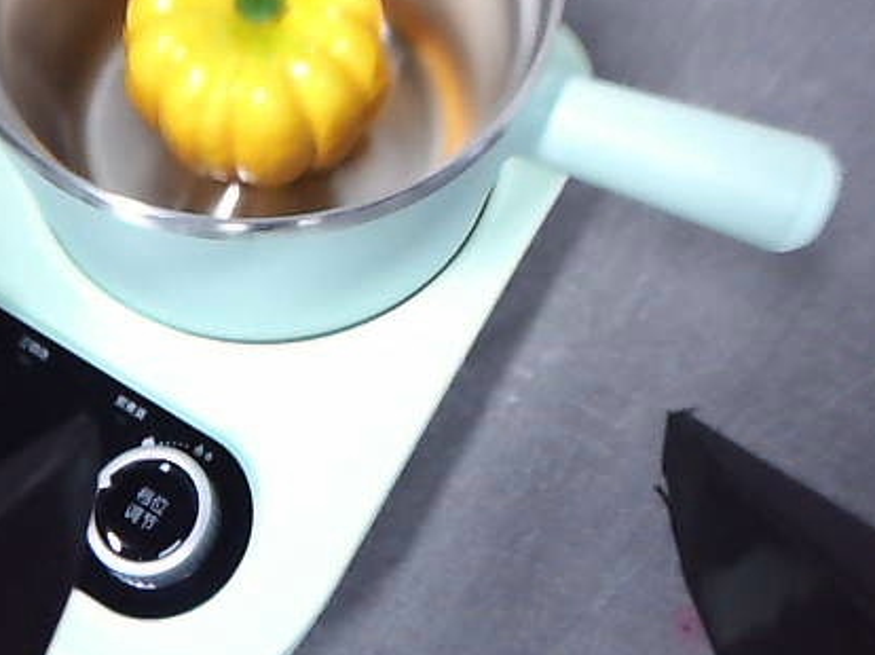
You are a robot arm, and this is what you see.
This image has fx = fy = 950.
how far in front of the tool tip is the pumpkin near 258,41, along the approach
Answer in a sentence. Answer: Projected onto the approach axis, the distance from the fingertips to the pumpkin near 258,41 comes to 16.6 centimeters.
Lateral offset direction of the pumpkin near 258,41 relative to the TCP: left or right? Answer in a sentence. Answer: With the gripper as reference, the pumpkin near 258,41 sits to the left.
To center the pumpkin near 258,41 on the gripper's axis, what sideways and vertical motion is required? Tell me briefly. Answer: Go 3.4 centimeters to the left and 2.1 centimeters up.
